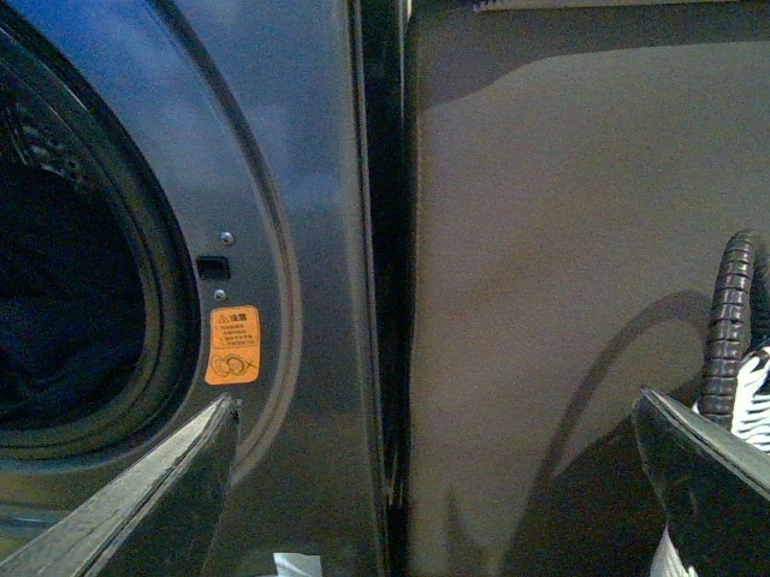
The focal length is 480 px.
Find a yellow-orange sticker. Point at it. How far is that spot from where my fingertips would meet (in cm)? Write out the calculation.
Where the fingertips would meet: pixel (423, 401), depth ≈ 10.0 cm
Yellow-orange sticker: pixel (235, 344), depth ≈ 30.4 cm
Forward = object depth - fingertip depth = 30.4 - 10.0 = 20.4 cm
Right of the fingertips ≈ -10.3 cm
Down from the fingertips ≈ 0.9 cm
Straight-line distance = sqrt(forward^2 + right^2 + down^2) = sqrt(20.4^2 + (-10.3)^2 + 0.9^2) = 22.9 cm
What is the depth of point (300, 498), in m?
0.37
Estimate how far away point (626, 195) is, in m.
0.25
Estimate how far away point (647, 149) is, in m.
0.24
